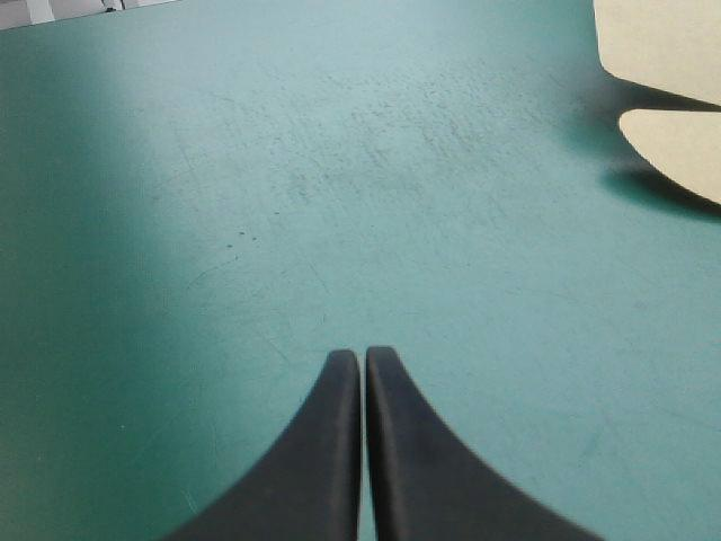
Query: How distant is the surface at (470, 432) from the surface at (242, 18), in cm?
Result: Straight line: 55.0 centimeters.
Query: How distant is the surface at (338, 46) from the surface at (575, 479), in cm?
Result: Straight line: 47.8 centimeters.
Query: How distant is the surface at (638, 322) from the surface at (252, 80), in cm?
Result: Straight line: 40.2 centimeters.
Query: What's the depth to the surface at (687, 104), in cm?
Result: Depth: 50.2 centimeters.
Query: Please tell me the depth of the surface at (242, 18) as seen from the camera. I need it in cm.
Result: 65.6 centimeters, roughly.
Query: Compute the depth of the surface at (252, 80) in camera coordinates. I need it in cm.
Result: Maybe 54.9 centimeters.
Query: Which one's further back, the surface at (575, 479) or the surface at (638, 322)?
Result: My answer is the surface at (638, 322).
